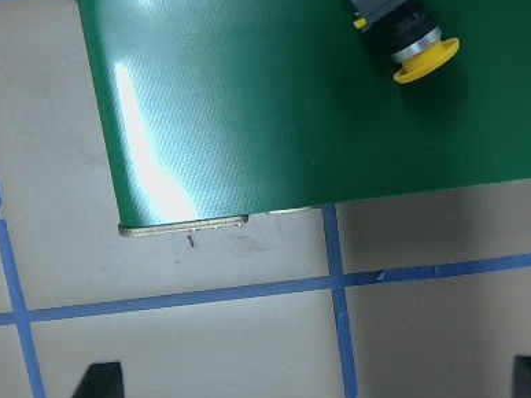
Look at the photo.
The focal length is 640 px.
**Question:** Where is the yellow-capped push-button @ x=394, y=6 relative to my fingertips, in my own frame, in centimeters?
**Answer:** 5.4 cm to the right, then 11.0 cm up, then 18.5 cm forward

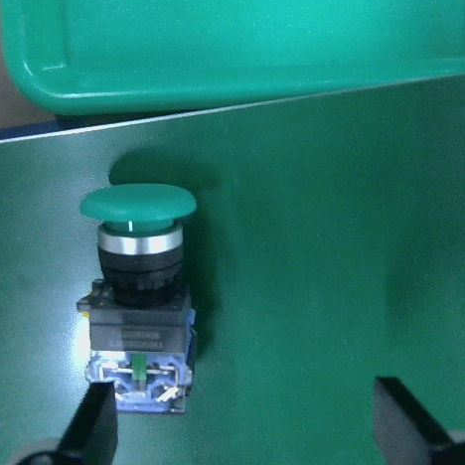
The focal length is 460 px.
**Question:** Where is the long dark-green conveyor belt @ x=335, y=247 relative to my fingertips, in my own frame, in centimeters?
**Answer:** 3.6 cm to the right, then 4.8 cm up, then 1.9 cm forward

